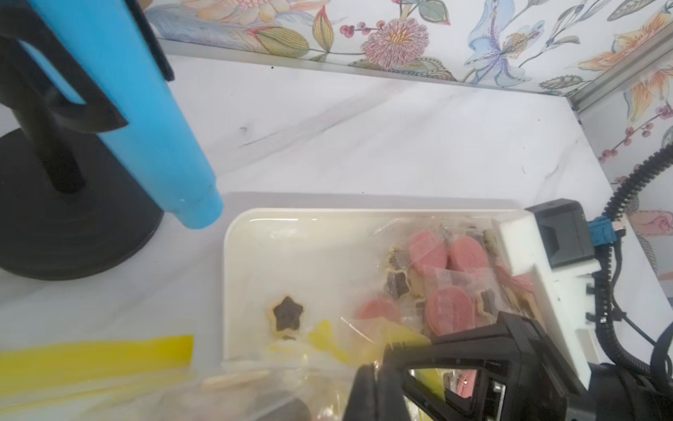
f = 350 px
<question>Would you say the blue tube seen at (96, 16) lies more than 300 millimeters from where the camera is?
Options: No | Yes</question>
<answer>No</answer>
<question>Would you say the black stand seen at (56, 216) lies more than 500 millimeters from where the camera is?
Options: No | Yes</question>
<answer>No</answer>
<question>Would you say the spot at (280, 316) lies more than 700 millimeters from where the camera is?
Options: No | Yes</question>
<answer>No</answer>
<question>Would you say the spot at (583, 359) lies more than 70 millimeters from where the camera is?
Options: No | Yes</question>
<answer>Yes</answer>
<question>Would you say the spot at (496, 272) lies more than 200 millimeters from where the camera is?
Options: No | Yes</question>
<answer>Yes</answer>
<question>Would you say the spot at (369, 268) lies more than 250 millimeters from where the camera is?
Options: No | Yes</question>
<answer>Yes</answer>
